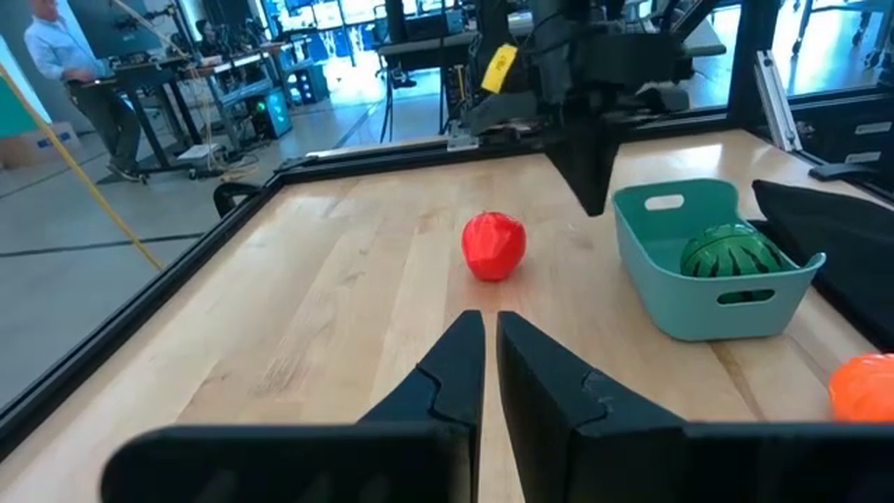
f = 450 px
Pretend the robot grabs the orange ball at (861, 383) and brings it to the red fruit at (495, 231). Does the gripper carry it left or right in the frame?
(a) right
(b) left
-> (b)
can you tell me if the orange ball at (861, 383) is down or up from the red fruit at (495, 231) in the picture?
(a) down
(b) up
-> (a)
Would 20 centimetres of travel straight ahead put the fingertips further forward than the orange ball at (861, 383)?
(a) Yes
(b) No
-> (a)
